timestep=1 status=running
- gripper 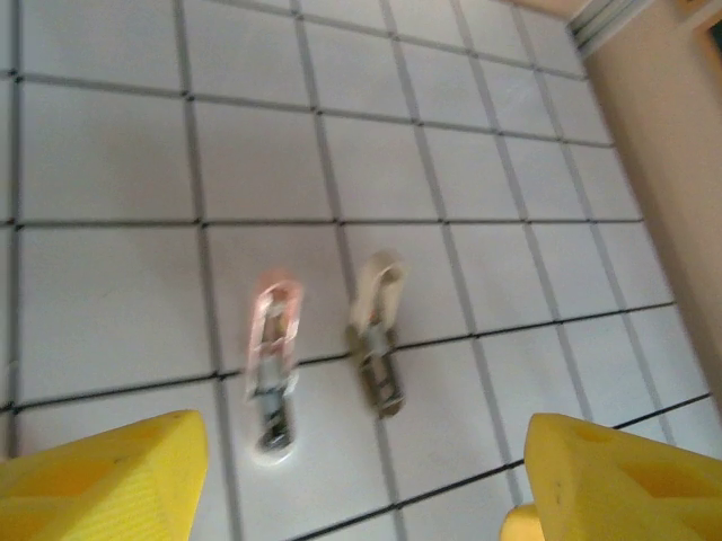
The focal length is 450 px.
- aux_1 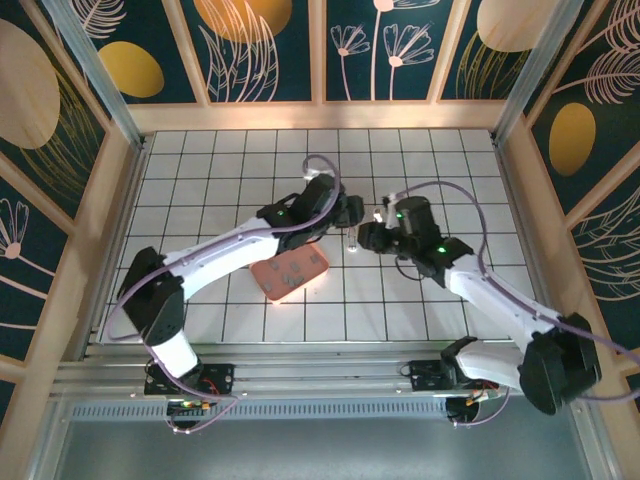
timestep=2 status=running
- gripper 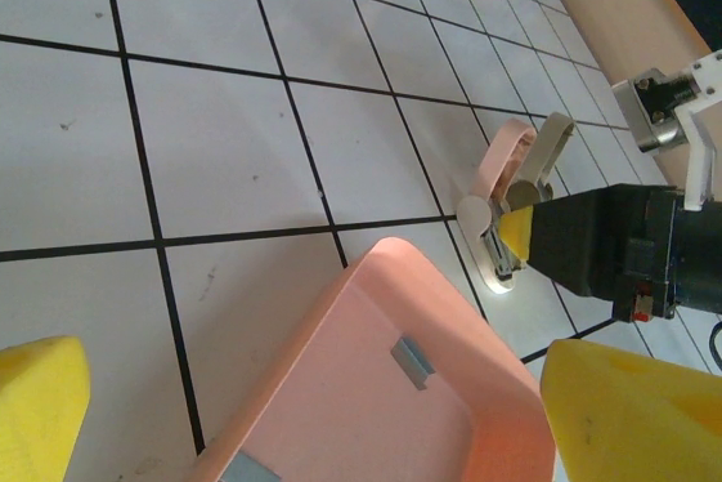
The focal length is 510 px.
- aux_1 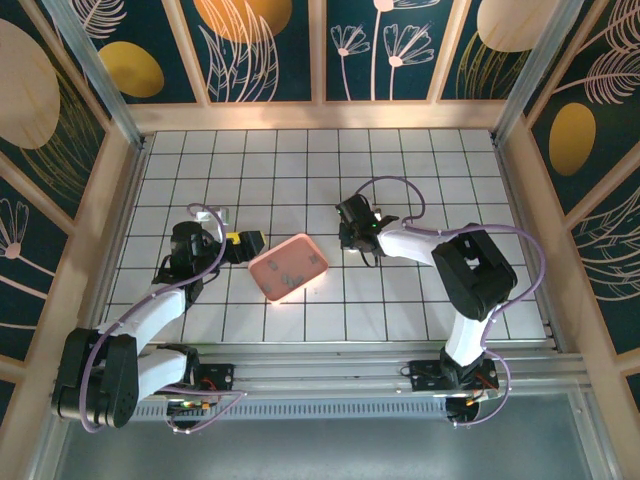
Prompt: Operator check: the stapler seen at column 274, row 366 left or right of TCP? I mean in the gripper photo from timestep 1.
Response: Left.

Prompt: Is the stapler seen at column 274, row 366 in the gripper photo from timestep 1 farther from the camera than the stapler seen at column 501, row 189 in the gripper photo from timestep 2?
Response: No.

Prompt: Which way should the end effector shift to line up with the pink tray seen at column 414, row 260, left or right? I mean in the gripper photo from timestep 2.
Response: Right.

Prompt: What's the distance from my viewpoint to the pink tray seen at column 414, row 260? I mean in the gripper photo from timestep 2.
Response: 0.244 m.

